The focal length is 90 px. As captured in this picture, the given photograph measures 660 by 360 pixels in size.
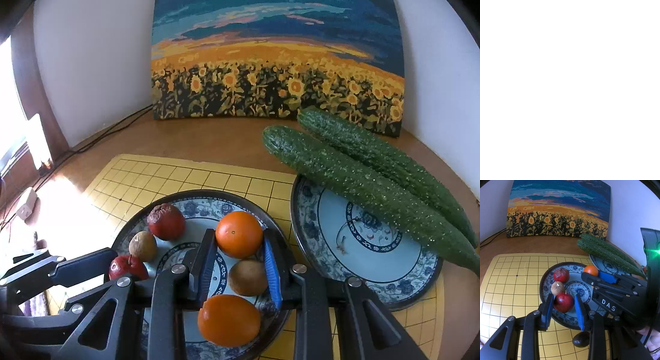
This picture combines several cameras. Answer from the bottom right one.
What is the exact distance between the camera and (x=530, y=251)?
222mm

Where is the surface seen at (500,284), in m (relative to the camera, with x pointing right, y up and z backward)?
(-0.139, -0.028, -0.127)

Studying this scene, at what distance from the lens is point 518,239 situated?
258mm

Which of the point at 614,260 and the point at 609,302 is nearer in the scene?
the point at 609,302

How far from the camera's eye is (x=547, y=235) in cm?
31.9

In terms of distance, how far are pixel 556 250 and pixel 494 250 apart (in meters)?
0.21

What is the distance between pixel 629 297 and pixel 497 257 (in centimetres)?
29.6

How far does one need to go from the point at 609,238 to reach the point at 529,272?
0.52 meters

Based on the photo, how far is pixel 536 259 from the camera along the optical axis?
20.2 centimetres

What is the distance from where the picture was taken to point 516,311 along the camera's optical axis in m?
0.11

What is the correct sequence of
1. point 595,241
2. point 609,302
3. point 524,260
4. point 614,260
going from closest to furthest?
1. point 609,302
2. point 524,260
3. point 614,260
4. point 595,241

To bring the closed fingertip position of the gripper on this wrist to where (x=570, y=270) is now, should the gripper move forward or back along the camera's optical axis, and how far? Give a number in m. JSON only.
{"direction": "forward", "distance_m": 0.067}

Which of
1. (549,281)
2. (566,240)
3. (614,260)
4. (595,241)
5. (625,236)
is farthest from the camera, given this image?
(625,236)

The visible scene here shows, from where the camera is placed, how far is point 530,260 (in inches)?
7.59

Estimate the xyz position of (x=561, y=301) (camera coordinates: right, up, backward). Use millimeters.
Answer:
(-12, -44, -113)

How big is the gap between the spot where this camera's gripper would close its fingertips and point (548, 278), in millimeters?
50

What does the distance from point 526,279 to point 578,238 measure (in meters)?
0.30

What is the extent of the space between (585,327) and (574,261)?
0.19 meters

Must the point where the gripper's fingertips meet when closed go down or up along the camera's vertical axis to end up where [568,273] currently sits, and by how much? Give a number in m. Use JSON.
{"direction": "up", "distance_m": 0.035}

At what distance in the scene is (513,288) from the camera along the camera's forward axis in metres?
0.13

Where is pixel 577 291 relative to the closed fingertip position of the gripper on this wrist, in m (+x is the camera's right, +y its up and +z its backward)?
(0.026, -0.001, -0.036)

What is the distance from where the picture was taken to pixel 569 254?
0.26m

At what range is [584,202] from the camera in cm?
29.4

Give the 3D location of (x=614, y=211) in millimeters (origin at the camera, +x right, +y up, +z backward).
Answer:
(281, 355, -372)

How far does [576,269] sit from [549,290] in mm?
85

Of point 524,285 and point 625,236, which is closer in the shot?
point 524,285
